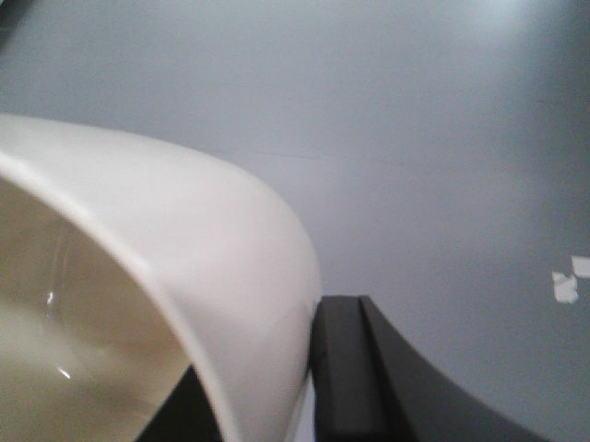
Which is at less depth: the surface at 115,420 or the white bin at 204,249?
white bin at 204,249
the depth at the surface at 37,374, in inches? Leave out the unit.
6.7
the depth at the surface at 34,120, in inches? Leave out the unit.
4.5
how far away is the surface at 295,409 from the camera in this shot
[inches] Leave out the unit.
4.1
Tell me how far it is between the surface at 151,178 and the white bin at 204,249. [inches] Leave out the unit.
0.8
